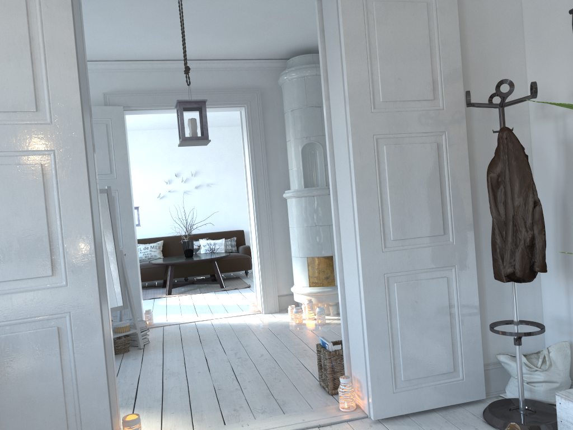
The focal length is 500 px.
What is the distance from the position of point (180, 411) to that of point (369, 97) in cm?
209

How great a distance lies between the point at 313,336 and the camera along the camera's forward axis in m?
4.42

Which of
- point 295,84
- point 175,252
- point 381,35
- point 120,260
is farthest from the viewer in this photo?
point 175,252

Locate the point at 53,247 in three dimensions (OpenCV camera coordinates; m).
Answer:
(-1.02, 0.10, 2.18)

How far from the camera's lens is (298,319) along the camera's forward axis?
192 inches

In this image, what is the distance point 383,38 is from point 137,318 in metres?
3.25

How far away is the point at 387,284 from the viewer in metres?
2.57

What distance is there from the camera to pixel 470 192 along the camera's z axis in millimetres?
2683

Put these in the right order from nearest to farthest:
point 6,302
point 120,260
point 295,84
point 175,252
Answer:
1. point 6,302
2. point 120,260
3. point 295,84
4. point 175,252

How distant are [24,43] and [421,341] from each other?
2.36 metres

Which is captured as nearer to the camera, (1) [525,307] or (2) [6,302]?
(2) [6,302]

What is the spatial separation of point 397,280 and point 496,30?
1533 millimetres

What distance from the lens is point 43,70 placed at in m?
2.17

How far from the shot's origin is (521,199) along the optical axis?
231 cm

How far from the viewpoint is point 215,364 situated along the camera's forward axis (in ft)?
12.5

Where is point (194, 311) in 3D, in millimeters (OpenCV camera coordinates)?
(-1126, 1063, 6072)

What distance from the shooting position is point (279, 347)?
4.13 meters

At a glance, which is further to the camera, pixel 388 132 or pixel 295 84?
pixel 295 84

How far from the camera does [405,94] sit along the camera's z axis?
102 inches

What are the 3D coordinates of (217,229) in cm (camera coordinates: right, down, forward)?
(-130, 10, 943)

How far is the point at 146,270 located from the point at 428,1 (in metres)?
6.64

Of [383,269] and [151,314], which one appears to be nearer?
[383,269]

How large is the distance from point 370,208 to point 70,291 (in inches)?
58.4
